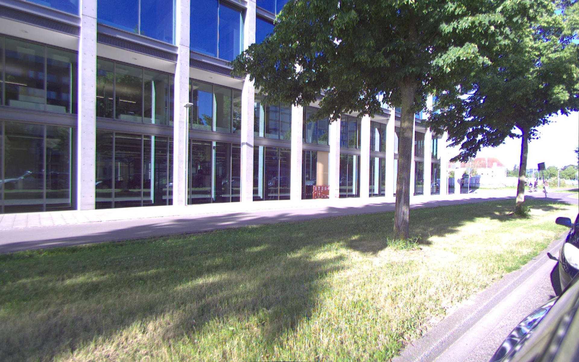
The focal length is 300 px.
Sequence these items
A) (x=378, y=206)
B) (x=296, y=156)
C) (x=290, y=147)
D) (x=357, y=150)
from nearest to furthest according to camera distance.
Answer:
(x=378, y=206) → (x=296, y=156) → (x=290, y=147) → (x=357, y=150)

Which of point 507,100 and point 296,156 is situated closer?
point 507,100

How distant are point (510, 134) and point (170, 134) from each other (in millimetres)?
17191

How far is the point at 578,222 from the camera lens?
12.9 feet

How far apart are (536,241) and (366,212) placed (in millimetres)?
6690

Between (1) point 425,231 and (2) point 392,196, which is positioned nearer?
(1) point 425,231

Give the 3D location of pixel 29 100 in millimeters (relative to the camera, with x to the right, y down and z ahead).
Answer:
(-17476, -5048, 20425)

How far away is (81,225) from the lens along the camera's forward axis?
28.2 feet

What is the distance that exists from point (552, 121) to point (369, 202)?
9.13 meters

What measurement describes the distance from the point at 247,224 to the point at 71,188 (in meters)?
8.84

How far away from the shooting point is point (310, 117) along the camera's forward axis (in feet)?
29.2

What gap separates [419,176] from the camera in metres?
33.7

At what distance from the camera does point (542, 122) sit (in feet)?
43.9

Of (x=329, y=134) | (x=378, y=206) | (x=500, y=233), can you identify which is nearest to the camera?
(x=500, y=233)

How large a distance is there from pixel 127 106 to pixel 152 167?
37.8 feet

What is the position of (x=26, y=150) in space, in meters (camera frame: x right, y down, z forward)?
(-10.39, -1.05, 12.02)

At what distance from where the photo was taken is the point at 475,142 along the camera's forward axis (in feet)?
44.9

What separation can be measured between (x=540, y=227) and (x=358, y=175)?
65.7ft

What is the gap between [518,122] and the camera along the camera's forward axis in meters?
13.2

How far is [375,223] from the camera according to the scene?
382 inches

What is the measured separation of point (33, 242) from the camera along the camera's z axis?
21.4 ft

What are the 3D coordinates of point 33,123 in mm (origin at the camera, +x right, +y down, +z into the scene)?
(-10177, -2115, 12107)

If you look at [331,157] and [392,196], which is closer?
[331,157]
